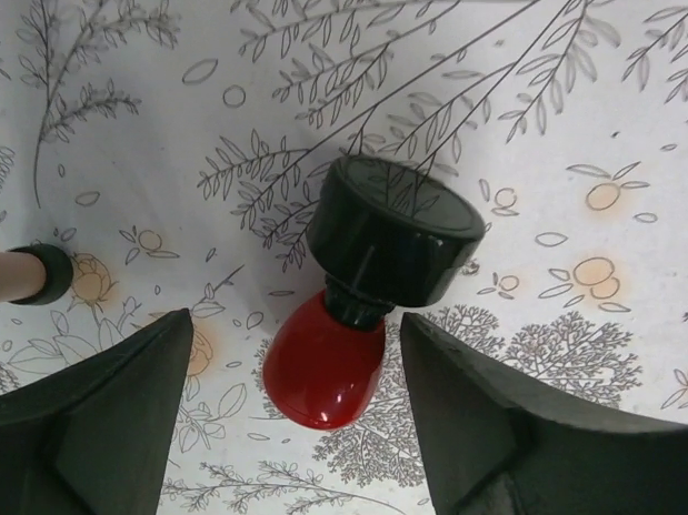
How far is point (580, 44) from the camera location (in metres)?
0.12

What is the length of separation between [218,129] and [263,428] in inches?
4.64

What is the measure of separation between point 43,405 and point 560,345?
5.95 inches

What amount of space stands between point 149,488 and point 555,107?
5.45 inches

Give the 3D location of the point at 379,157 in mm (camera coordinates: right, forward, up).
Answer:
(10, 136, 28)

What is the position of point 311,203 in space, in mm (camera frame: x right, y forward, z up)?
(-10, 144, 16)

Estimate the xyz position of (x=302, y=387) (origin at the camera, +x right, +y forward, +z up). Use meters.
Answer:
(-0.012, 0.135, -0.037)

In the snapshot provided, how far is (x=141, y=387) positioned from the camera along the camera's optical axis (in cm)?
9.9

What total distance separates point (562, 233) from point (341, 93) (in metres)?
0.08

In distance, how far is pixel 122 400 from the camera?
89 millimetres

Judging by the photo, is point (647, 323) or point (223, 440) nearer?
point (647, 323)

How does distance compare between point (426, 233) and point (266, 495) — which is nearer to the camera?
point (426, 233)

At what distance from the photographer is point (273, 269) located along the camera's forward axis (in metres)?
0.15

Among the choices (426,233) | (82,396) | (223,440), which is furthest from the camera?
(223,440)

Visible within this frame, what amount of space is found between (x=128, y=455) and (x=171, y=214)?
78 millimetres

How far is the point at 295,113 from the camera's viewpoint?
13.2 cm

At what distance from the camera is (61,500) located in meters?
0.07

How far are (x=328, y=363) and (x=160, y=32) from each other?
3.95 inches

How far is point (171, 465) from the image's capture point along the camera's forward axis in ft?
0.66

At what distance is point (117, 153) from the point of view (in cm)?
13.9

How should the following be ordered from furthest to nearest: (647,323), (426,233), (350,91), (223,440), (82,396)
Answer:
(223,440), (647,323), (350,91), (426,233), (82,396)

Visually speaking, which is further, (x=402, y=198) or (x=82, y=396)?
(x=402, y=198)

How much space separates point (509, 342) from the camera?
164 millimetres
